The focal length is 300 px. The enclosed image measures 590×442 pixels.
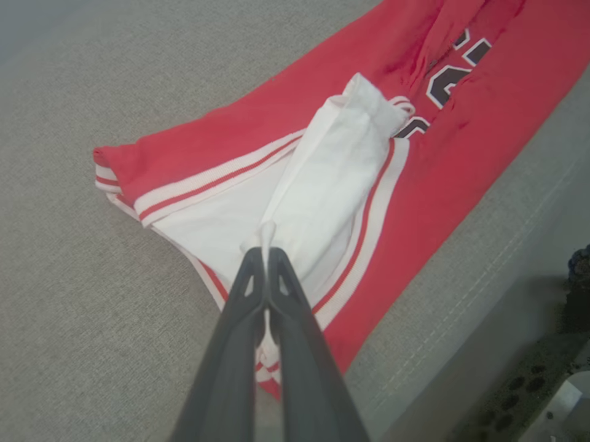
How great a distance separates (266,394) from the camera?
0.157 m

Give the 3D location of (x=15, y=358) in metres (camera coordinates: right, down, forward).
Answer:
(-0.163, 0.080, 0.155)

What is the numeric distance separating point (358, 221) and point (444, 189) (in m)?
0.060

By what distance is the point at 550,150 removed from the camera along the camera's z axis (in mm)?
210

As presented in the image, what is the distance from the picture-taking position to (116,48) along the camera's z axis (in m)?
0.259

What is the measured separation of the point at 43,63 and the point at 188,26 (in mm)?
144

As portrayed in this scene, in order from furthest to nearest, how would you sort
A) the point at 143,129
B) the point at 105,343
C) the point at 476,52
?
1. the point at 476,52
2. the point at 143,129
3. the point at 105,343

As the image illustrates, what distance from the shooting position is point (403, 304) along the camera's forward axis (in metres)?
0.175

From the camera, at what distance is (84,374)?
154 millimetres

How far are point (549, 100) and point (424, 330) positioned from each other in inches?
7.27

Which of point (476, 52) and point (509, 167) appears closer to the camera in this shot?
point (509, 167)

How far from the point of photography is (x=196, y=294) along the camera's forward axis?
17.1 cm

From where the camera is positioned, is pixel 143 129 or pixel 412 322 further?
pixel 143 129

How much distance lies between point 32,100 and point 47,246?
0.149m

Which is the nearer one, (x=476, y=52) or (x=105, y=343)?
(x=105, y=343)

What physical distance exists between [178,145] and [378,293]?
15.1cm

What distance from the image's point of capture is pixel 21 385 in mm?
150

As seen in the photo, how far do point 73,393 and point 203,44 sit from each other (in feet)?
0.869

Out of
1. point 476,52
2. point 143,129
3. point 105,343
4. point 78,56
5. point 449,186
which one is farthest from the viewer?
point 78,56

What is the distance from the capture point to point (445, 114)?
208mm

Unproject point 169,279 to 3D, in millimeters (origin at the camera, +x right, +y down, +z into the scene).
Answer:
(-74, 35, 174)

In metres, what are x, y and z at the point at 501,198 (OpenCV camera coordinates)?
(0.129, -0.014, 0.197)

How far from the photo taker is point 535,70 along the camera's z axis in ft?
0.741
